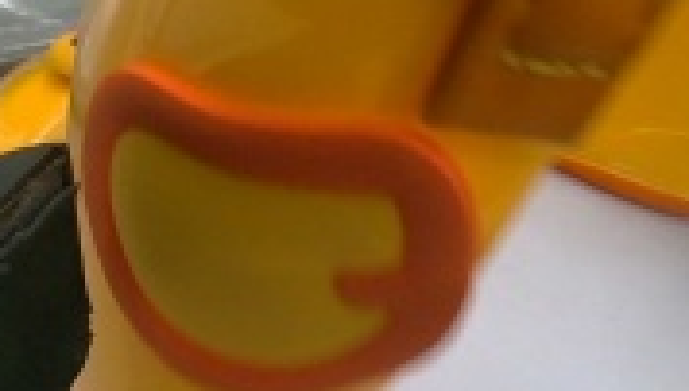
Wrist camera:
**Question:** How much is the distance from the point at <149, 346> to the point at <524, 373> (centimeters)? Just the number.
**Answer:** 20.0

**Question:** Please report the distance between the lens and the point at <187, 358>. (Unit: centimeters) Just the number.
**Answer:** 10.3

**Question:** Identify whichever of the point at <149, 346> and the point at <40, 98> lies farther from the camera.
**Answer:** point at <40, 98>

**Question:** Report the depth value at the point at <179, 385>. (Unit: centimeters) Just the number.
**Answer:** 10.5

**Question:** depth from camera for the point at <307, 183>
(Unit: centimeters) Just the number.
**Answer:** 9.3

